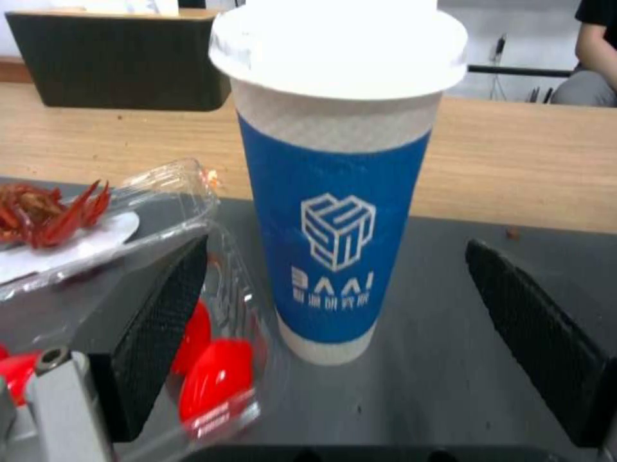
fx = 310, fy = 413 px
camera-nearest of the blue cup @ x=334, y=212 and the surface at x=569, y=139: blue cup @ x=334, y=212
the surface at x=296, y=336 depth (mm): 153
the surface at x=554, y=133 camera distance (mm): 352
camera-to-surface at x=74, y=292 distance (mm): 176
